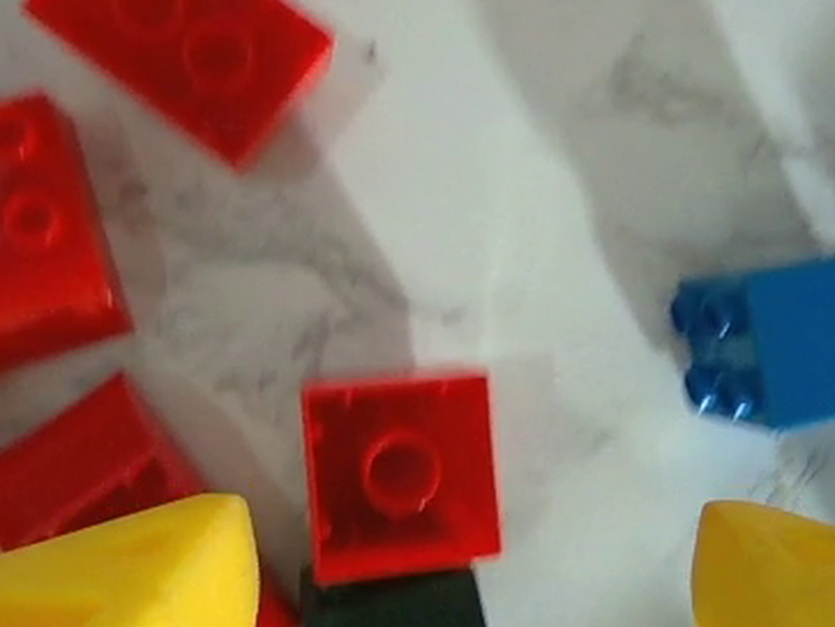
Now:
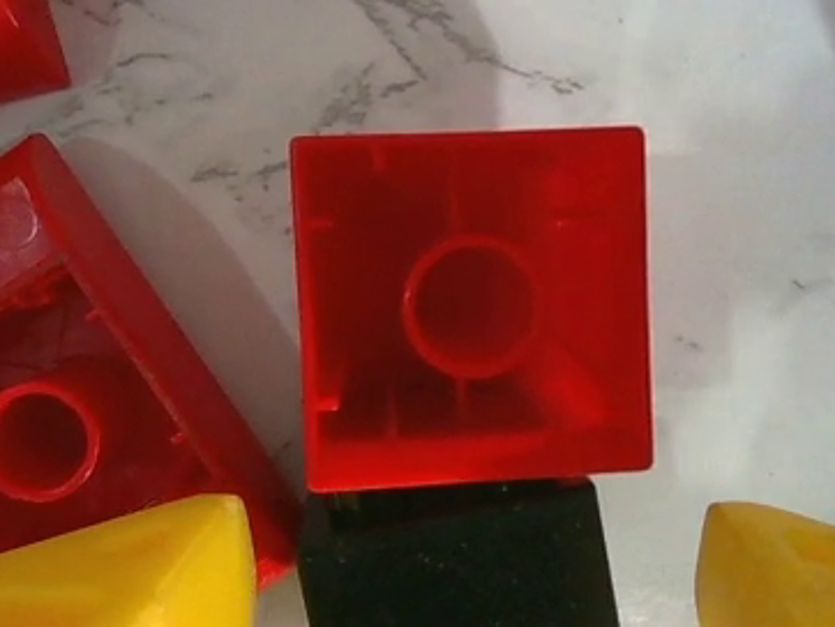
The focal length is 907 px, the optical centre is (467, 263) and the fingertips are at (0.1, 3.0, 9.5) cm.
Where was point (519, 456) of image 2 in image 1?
[429, 556]
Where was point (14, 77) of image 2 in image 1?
[104, 333]
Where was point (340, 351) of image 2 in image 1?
[329, 504]
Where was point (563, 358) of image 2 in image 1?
[452, 498]
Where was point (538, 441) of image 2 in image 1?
[440, 546]
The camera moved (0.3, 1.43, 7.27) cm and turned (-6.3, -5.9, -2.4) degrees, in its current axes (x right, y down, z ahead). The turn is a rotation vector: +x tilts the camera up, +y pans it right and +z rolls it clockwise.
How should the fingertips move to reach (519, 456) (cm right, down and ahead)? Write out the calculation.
Same point in image 1: (429, 556)
Lens distortion: small
Without the rotation = (429, 556) rotated by (6.3, 5.9, 2.4) degrees = (512, 449)
Parallax in x = 512 - 519 = -7 px, too small to triangulate
Estimated depth ≈ 8.3 cm
Right of the camera = (x - centre x) × depth / focal length = (519 - 467) × 8.3 / 907 = 0.5 cm
Down from the camera = (y - centre y) × depth / focal length = (456 - 263) × 8.3 / 907 = 1.8 cm
From the fingertips = (right, down, depth) - fingertips = (0.5, 1.8, 8.3) - (0.1, 3.0, 9.5) = (0.4, -1.2, -1.2) cm
Between the fingers? maybe
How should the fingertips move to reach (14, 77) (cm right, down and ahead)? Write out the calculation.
Same point in image 1: (104, 333)
Lens distortion: small
Without the rotation = (104, 333) rotated by (6.3, 5.9, 2.4) degrees = (208, 220)
Parallax in x = 208 - 14 = 194 px
Pixels from centre = 208 - 467 = -259 px
Depth = (focal length × move right - pixels from centre × move ahead) / parallax = (907 × 0.3 - (-259) × 7.27) / 194 = (272.1 - (-1882.93)) / 194 = 2155.03 / 194 = 11.1 cm
Right of the camera = (x - centre x) × depth / focal length = (14 - 467) × 11.1 / 907 = -5.5 cm
Down from the camera = (y - centre y) × depth / focal length = (77 - 263) × 11.1 / 907 = -2.3 cm
From the fingertips = (right, down, depth) - fingertips = (-5.5, -2.3, 11.1) - (0.1, 3.0, 9.5) = (-5.6, -5.3, 1.6) cm
Between the fingers? no
